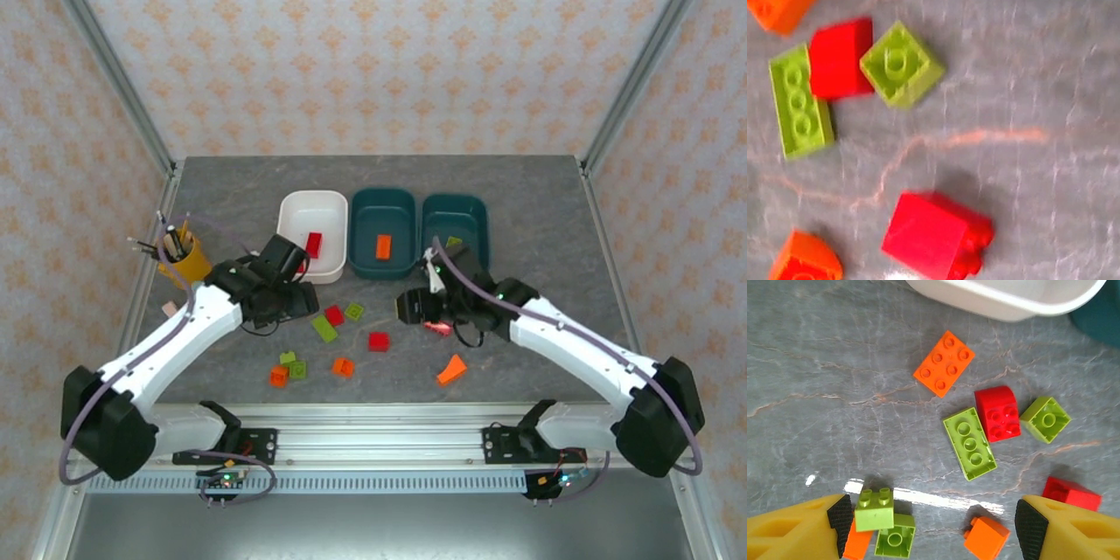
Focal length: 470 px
From the camera's point of view, which is nearer: pixel (815, 157) or pixel (1051, 32)? Answer in a sentence. Answer: Comparing pixel (815, 157) and pixel (1051, 32), the smaller distance from the camera belongs to pixel (1051, 32).
Does pixel (918, 205) sit beyond the 10 centimeters mark from the camera? Reply YES or NO. Answer: YES
Now find how far pixel (777, 62) is from pixel (786, 236). Roughly is fine. Answer in a sentence. Answer: The distance from pixel (786, 236) to pixel (777, 62) is 11 centimeters.
what is distance of pixel (786, 236) to the camera
Roughly is fine. Answer in a sentence. Answer: Looking through the camera, pixel (786, 236) is about 30 centimeters away.
what's the real distance pixel (918, 205) to pixel (994, 222)
Roughly is fine. Answer in a sentence. Answer: Going straight from pixel (918, 205) to pixel (994, 222) covers 4 centimeters.
Which of pixel (994, 222) and pixel (777, 62) is the camera farther from? Answer in a sentence. Answer: Between pixel (994, 222) and pixel (777, 62), the more distant from the lens is pixel (777, 62).
i need the depth for pixel (802, 10)
Roughly is fine. Answer in a sentence. Answer: Along the camera's viewing axis, pixel (802, 10) is 31 centimeters out.
